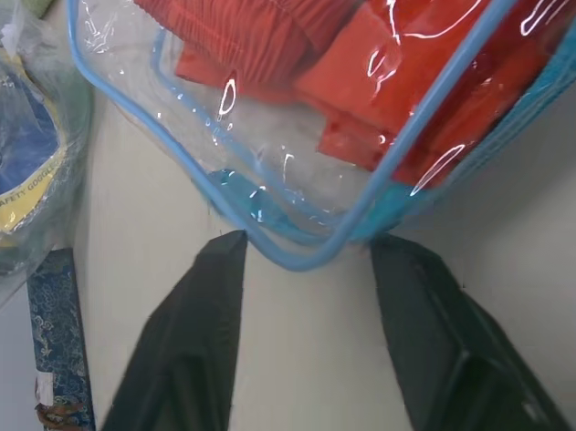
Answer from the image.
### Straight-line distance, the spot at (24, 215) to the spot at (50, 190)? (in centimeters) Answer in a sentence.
The spot at (24, 215) and the spot at (50, 190) are 3.2 cm apart.

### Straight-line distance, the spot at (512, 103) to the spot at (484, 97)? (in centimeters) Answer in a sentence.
The spot at (512, 103) and the spot at (484, 97) are 0.6 cm apart.

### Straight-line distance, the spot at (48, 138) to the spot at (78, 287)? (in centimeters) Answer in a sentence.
The spot at (48, 138) and the spot at (78, 287) are 12.4 cm apart.

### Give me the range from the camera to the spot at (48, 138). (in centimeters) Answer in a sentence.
The spot at (48, 138) has a depth from the camera of 28.0 cm.

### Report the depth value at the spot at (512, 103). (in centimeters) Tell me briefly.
The depth at the spot at (512, 103) is 7.4 cm.

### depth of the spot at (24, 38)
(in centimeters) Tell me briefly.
The depth of the spot at (24, 38) is 26.2 cm.

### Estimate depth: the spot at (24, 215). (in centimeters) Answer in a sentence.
Measured from the camera, the spot at (24, 215) is 28.9 cm away.

